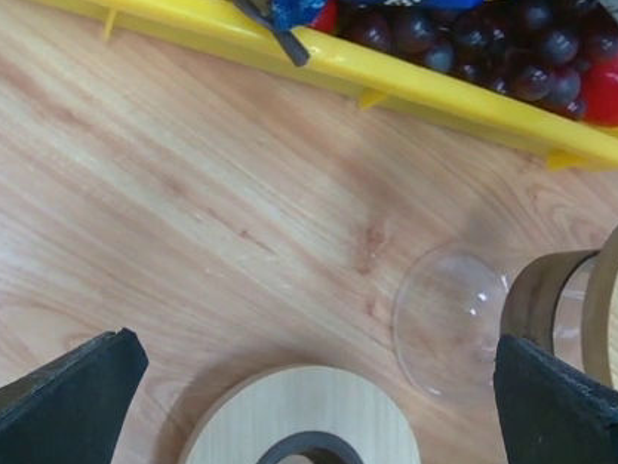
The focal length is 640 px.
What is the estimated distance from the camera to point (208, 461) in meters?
0.264

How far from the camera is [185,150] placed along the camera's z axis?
29.8 cm

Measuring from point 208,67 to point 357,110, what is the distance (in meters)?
0.080

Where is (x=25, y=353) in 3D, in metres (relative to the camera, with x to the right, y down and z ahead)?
(-0.118, 0.051, 0.263)

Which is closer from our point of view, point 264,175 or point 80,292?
point 80,292

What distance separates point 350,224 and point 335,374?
3.14 inches

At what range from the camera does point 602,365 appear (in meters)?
0.200

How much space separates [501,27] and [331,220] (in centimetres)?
12.2

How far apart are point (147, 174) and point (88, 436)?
0.604 ft

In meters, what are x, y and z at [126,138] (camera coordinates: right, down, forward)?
(-0.081, -0.041, 0.288)

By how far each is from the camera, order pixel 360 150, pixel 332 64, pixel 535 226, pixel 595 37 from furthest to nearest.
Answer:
pixel 535 226 > pixel 360 150 > pixel 595 37 > pixel 332 64

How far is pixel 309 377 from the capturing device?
0.284 meters

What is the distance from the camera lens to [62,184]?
276mm

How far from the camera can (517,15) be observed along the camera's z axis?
0.305m

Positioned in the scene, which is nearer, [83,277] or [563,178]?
[83,277]

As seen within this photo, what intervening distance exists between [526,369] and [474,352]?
23.5cm

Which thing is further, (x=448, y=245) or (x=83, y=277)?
(x=448, y=245)

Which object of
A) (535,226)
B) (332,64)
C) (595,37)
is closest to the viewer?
(332,64)

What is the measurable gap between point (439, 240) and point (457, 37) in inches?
4.20

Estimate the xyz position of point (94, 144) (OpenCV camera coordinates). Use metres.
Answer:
(-0.094, -0.038, 0.282)

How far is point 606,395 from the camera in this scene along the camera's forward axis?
103 millimetres

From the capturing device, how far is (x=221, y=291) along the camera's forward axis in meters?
0.299

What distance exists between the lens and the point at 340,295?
0.323 metres
